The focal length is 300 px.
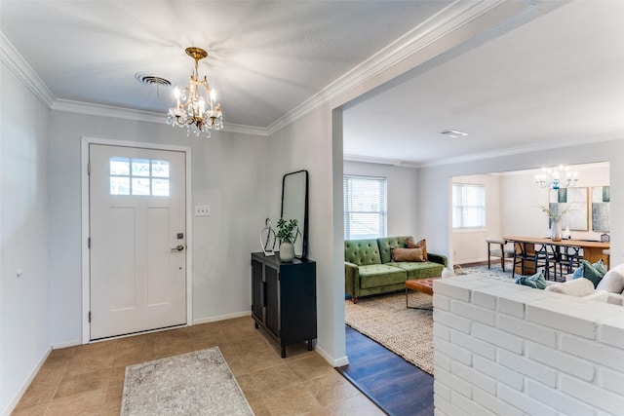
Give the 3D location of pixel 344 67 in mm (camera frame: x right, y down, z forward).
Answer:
(252, -1084, 2340)

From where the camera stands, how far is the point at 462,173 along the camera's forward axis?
617 cm

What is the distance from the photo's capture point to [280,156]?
3.76 m

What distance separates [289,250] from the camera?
3.00 meters

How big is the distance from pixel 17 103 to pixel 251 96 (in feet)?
5.80

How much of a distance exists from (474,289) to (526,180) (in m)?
8.38

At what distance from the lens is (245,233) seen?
3.94 meters

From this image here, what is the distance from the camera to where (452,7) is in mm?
1589

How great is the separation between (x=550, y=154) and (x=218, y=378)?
5.60 m

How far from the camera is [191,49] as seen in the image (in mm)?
2035

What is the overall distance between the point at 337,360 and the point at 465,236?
6.39 metres

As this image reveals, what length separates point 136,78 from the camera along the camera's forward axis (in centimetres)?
252

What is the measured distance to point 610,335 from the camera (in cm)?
85

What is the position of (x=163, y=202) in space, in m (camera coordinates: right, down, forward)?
(-1.70, -0.07, 3.47)

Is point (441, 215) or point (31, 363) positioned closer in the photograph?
point (31, 363)

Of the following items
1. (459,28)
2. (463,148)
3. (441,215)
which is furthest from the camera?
(441,215)

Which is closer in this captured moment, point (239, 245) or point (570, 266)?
point (239, 245)

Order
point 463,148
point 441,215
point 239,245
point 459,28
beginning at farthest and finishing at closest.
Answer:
point 441,215 → point 463,148 → point 239,245 → point 459,28

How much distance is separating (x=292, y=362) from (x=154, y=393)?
3.63 ft

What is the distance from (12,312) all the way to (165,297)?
1420mm

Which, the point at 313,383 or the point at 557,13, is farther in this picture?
the point at 313,383

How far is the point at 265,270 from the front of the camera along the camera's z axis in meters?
3.20

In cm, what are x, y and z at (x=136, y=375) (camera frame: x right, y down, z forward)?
(-147, 140, 253)
